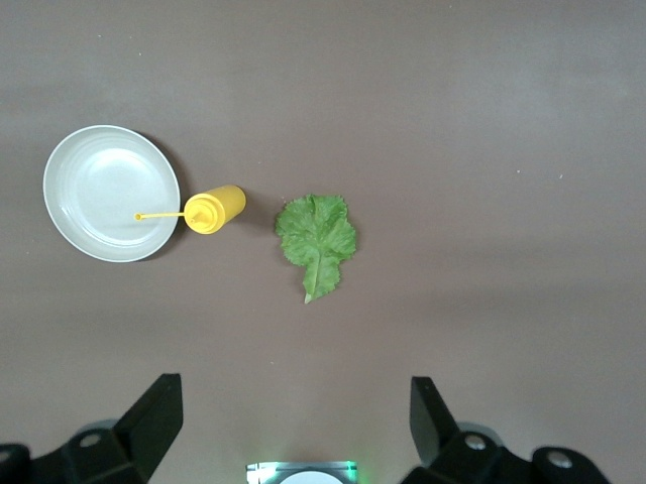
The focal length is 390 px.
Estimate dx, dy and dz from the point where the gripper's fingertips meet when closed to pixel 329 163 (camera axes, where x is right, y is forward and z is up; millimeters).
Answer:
(17, 412, 177)

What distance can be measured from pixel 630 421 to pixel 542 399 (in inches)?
6.38

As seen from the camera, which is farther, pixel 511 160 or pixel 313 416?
pixel 313 416

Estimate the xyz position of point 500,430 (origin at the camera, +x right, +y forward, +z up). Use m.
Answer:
(0.304, 0.674, -0.325)

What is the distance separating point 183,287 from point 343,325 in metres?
0.263

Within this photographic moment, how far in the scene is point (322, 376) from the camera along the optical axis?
65.2 centimetres

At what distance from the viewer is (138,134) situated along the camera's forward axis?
21.31 inches

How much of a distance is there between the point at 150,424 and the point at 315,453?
2.117 feet

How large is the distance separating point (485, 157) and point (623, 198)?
0.734 ft

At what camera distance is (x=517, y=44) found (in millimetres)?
538

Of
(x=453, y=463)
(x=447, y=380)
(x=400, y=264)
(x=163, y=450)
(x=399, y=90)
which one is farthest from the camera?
(x=447, y=380)

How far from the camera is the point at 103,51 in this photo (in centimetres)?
54.1

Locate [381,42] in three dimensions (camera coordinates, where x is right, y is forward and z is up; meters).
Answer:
(0.077, 0.538, 0.279)

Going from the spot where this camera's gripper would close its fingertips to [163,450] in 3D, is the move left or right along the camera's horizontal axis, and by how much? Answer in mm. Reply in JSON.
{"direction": "left", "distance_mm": 45}

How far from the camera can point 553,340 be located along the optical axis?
63.7 cm

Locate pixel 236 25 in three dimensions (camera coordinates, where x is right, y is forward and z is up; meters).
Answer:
(-0.122, 0.533, 0.300)

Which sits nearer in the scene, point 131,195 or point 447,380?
point 131,195

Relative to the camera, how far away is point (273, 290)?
0.620m

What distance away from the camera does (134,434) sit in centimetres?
11.3

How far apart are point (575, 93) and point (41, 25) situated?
0.753 meters

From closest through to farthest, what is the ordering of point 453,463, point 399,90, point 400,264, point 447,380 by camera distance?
point 453,463 < point 399,90 < point 400,264 < point 447,380

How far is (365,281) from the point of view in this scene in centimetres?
61.6

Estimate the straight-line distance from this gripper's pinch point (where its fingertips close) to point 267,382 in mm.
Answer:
528

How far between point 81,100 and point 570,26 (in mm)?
695

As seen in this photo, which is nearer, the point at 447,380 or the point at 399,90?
the point at 399,90

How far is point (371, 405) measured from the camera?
0.664 meters

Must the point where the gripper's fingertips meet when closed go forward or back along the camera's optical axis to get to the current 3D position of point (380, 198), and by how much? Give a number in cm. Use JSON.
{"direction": "forward", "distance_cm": 42.3}
